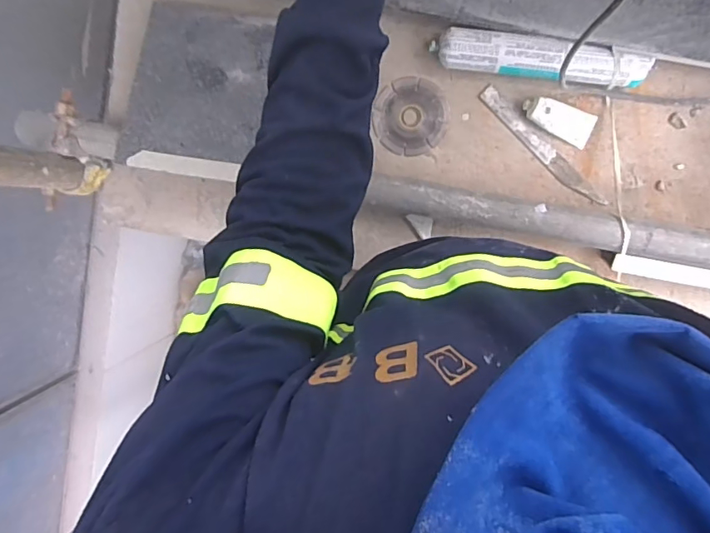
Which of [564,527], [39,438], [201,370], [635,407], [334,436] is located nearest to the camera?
[564,527]

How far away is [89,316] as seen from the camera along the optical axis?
120.1 centimetres

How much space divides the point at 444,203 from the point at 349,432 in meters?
0.461

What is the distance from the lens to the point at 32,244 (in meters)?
0.963

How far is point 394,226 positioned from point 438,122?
158 millimetres

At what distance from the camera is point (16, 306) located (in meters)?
0.962

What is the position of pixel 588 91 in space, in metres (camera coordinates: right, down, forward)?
(0.312, -0.234, 0.639)

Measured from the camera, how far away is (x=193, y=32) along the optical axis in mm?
669

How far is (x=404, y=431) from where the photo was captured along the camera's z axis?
216 millimetres

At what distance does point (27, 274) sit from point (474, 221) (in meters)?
0.882

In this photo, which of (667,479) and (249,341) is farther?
(249,341)

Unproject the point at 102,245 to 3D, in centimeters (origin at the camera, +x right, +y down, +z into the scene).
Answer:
(-60.3, -5.1, 116.5)

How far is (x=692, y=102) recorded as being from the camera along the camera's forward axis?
0.639 m

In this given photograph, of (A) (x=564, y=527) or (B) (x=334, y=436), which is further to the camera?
(B) (x=334, y=436)

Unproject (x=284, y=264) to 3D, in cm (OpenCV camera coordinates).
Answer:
(-4.9, -0.2, 33.4)

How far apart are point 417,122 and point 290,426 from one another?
0.548 m

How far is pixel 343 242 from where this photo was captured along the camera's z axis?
0.390 metres

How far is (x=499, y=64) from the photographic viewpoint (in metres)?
0.620

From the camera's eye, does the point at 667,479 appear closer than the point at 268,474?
Yes

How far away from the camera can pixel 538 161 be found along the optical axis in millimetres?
673

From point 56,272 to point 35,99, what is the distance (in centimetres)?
37.3

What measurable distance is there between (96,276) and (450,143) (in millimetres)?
931

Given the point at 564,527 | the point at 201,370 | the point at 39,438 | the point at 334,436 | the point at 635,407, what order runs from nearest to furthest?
the point at 564,527 → the point at 635,407 → the point at 334,436 → the point at 201,370 → the point at 39,438
